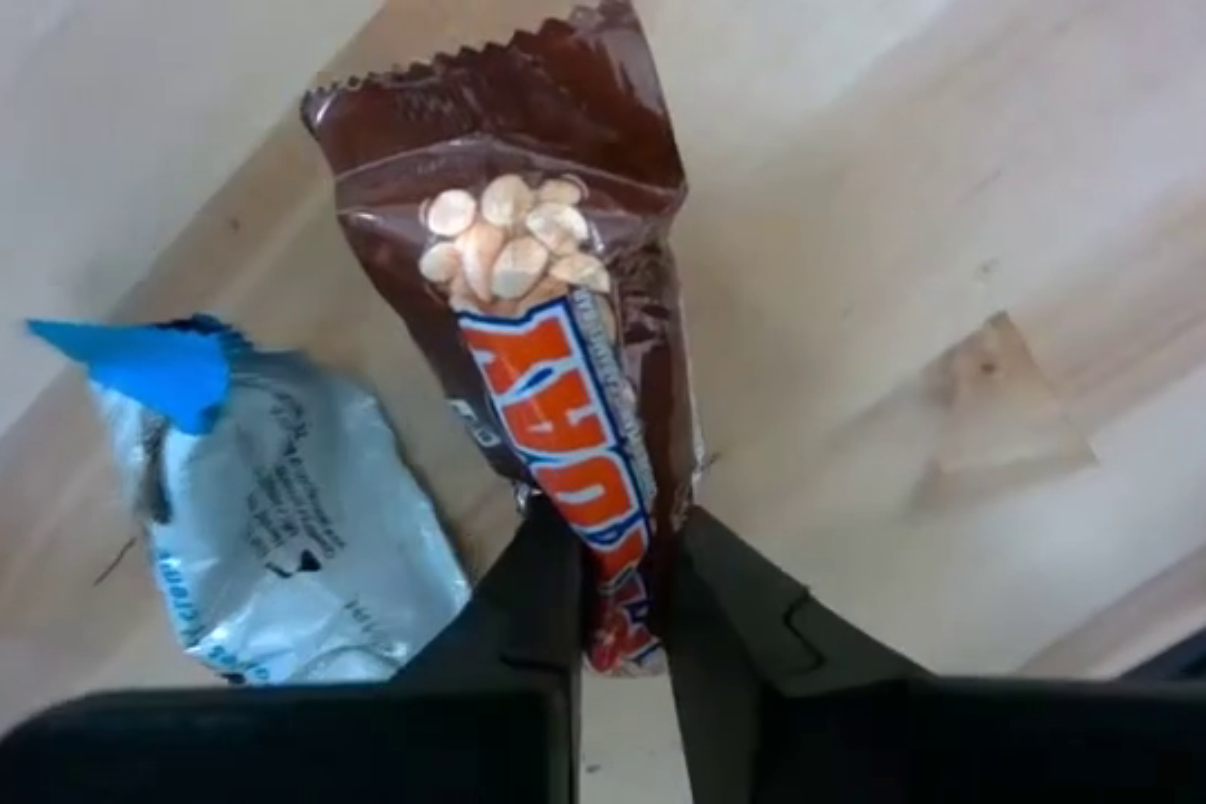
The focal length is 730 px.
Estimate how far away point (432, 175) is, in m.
0.072
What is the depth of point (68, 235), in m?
0.092
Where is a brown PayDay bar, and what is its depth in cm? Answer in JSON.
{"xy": [501, 152], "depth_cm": 7.1}
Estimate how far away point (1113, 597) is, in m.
0.140
